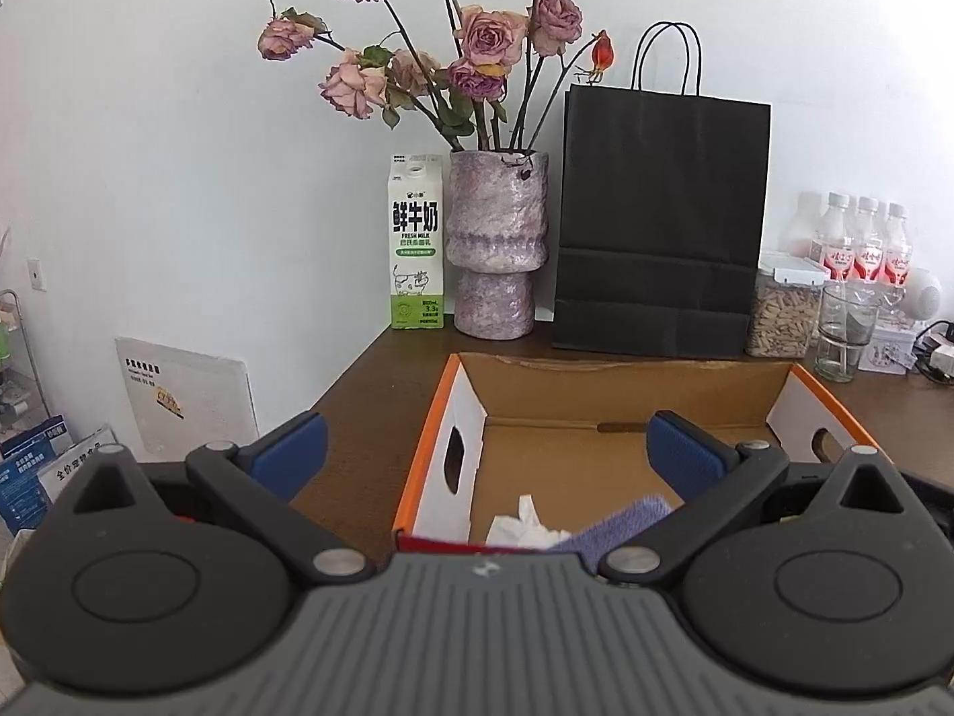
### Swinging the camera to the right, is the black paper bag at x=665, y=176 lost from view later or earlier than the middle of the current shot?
Later

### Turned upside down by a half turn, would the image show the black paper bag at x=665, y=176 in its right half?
No

